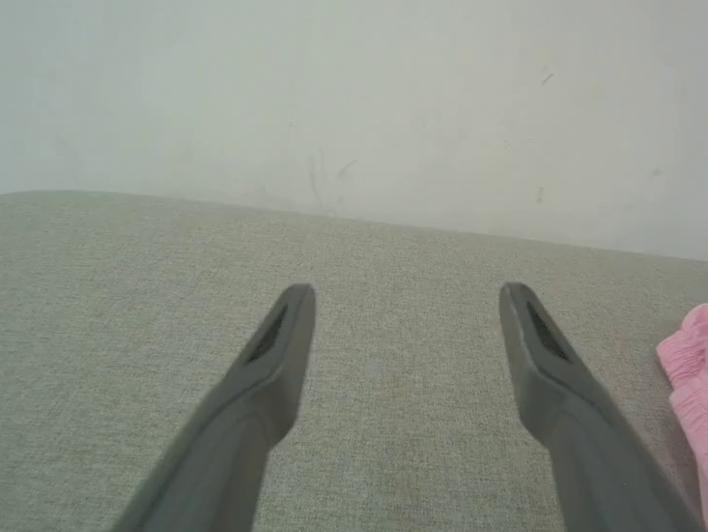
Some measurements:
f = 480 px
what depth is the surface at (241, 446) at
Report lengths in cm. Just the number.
7
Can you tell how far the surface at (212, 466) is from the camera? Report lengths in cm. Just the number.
7
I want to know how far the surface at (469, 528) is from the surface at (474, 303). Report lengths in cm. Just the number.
15
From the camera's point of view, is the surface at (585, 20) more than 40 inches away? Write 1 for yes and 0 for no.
0
